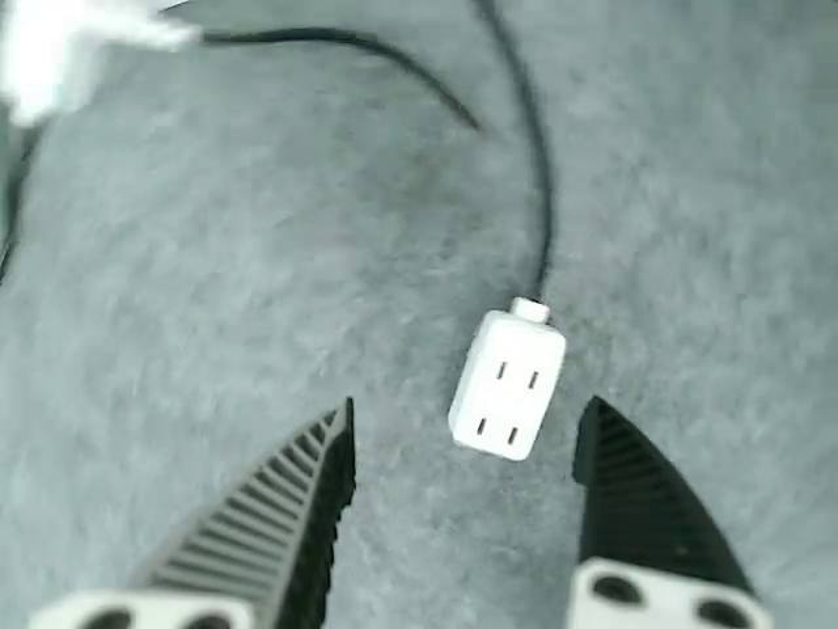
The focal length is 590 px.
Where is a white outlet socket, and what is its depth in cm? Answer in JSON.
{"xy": [508, 384], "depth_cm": 19.4}
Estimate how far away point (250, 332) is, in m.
0.225
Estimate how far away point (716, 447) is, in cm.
22.4
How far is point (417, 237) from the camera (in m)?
0.209
